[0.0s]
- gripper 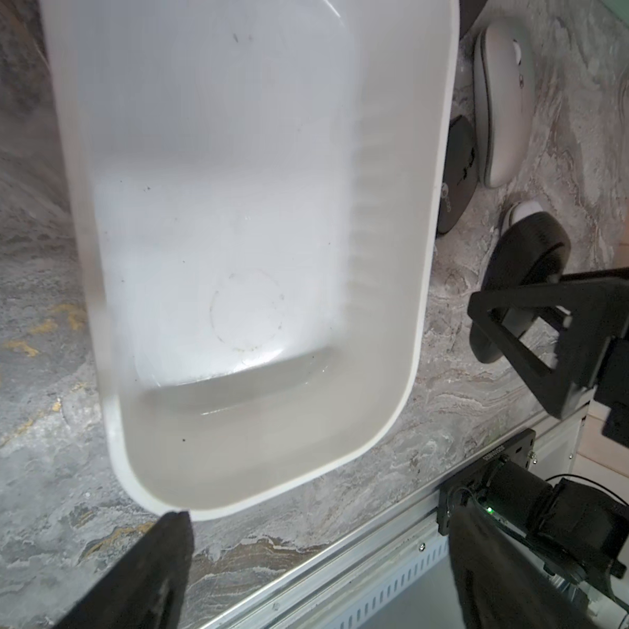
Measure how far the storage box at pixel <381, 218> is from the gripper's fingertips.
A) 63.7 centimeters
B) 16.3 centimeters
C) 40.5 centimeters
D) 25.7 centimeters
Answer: B
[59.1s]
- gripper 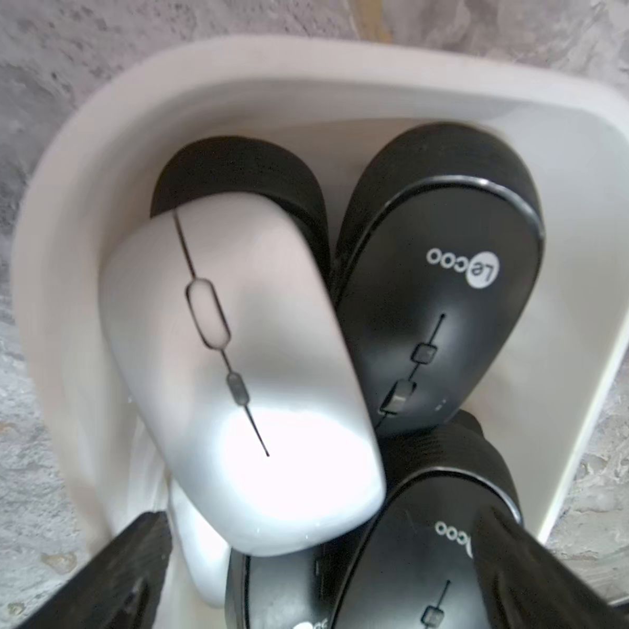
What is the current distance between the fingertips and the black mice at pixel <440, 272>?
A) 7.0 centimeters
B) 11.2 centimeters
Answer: A
